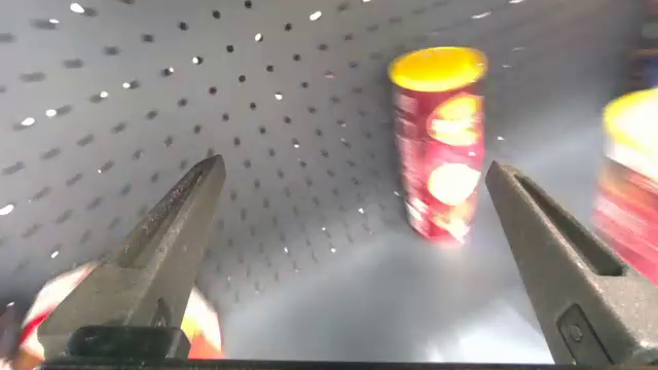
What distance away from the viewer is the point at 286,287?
1.302ft
